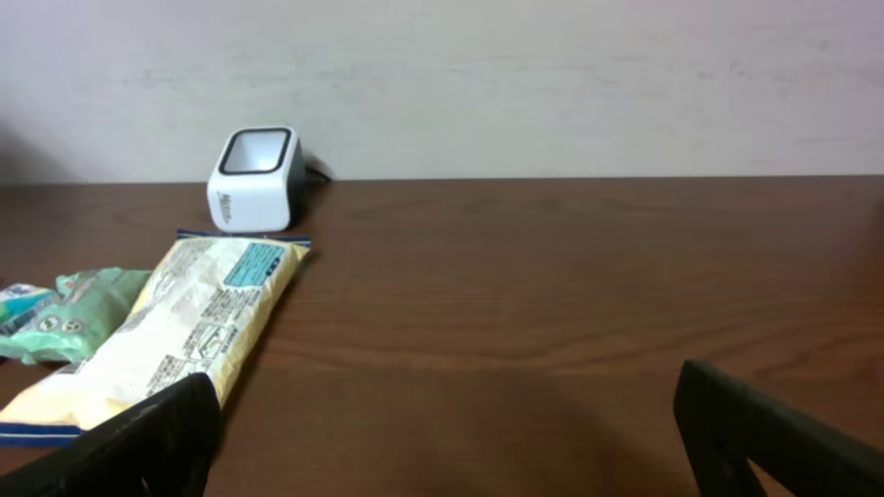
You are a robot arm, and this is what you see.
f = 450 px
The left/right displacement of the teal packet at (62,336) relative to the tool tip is 10.7 inches left.
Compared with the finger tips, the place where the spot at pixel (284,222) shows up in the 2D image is higher.
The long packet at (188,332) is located 11.3 inches from the end effector's fingertips.
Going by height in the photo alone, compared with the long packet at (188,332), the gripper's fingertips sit lower.
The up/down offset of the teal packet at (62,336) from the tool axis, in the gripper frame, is 4.7 inches down.
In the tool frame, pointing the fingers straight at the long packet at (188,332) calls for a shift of 7.1 inches left and 4.6 inches down.
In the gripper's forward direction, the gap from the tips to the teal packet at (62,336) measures 7.5 inches.
